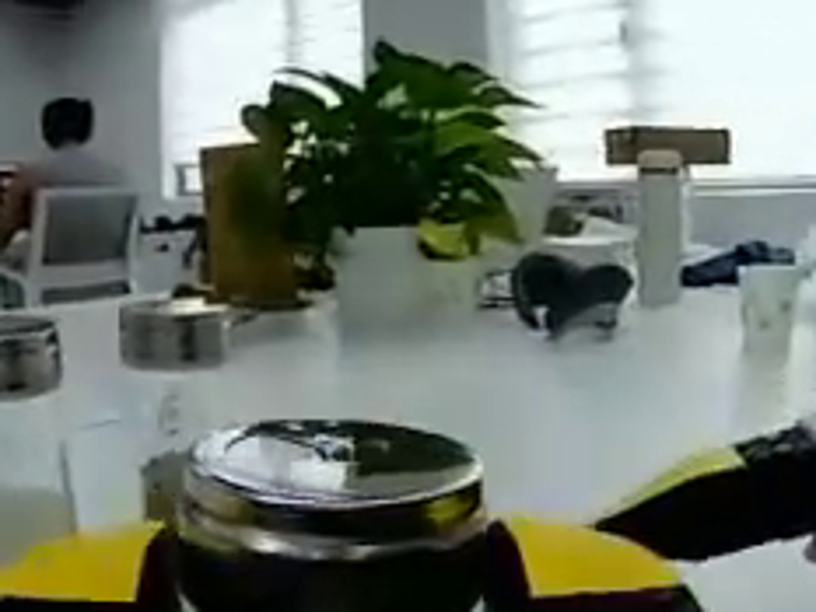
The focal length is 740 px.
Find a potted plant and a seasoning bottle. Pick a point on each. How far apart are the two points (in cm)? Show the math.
Potted plant: at (397, 155), depth ≈ 89.3 cm
Seasoning bottle: at (327, 533), depth ≈ 8.7 cm
Offset in the image plane ≈ 12.4 cm
Depth offset = 89.3 - 8.7 = 80.6 cm
Distance = sqrt(offset in the image plane^2 + depth offset^2) = sqrt(12.4^2 + 80.6^2) = 81.5 cm
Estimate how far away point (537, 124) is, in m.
2.587
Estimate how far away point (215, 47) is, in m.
4.023
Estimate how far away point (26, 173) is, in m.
2.599
